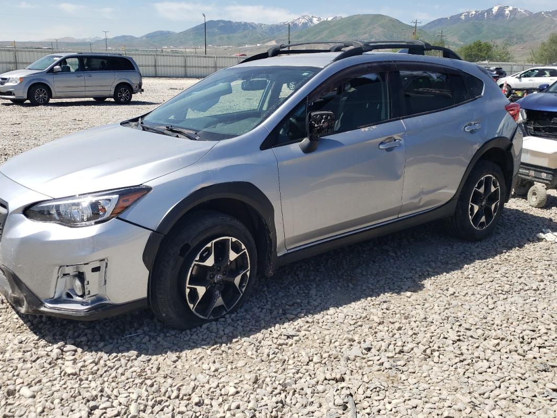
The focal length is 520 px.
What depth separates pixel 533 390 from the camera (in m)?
3.08

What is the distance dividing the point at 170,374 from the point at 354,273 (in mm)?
2005

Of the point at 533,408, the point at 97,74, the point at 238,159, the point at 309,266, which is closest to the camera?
the point at 533,408

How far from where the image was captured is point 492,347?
3.50 meters

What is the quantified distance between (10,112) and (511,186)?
1465cm

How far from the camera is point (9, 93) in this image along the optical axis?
16972 mm

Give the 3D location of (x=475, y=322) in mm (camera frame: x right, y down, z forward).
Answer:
(1416, 813, 3820)

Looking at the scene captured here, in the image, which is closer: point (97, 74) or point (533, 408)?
point (533, 408)

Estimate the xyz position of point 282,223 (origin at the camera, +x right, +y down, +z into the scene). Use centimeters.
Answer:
(3, 10, 370)

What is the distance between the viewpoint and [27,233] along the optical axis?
3005 mm

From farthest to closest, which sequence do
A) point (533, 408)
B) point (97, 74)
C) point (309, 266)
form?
point (97, 74) → point (309, 266) → point (533, 408)

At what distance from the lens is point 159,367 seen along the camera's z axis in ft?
10.3

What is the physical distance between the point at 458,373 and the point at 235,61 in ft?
156

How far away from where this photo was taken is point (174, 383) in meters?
2.99

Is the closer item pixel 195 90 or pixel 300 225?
pixel 300 225

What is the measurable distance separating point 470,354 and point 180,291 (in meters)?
1.91

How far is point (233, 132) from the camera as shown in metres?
3.71

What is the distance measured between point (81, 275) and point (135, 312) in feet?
2.60

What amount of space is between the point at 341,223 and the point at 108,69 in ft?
55.4

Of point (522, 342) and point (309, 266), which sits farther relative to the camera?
point (309, 266)

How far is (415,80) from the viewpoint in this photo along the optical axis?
464cm

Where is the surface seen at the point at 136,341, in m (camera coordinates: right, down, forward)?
(-0.92, 0.86, 3.36)

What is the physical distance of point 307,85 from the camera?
12.8ft
